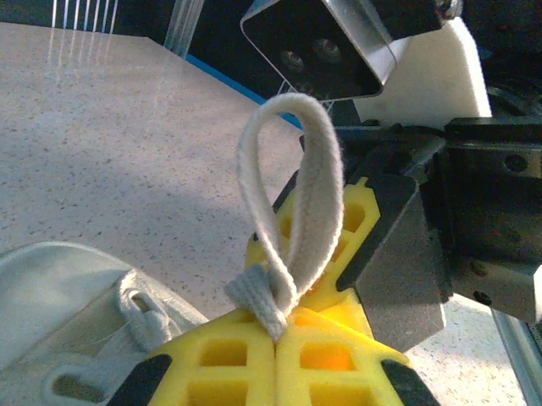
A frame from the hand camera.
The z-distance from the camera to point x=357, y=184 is 0.108 meters.
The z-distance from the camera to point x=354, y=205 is 0.103 meters.
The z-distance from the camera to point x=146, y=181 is 0.292 meters.
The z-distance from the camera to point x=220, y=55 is 0.722 meters.
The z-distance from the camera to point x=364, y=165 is 0.113 meters.
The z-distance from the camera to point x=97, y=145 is 0.303 meters.
